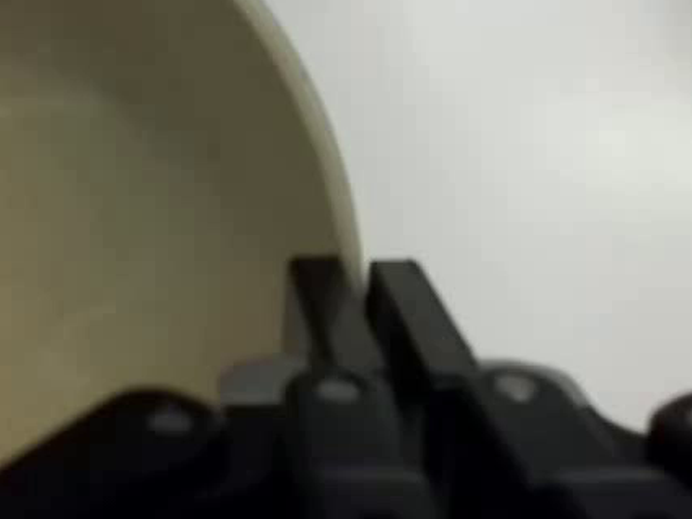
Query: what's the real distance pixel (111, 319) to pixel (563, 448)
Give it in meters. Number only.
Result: 0.144
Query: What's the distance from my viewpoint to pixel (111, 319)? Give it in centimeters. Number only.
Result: 24.6
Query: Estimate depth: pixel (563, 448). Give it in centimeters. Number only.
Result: 11.9
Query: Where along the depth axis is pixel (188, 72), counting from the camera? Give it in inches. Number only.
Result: 8.2
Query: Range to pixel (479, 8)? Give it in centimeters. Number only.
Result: 27.1
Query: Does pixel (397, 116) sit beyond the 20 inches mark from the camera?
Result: No.
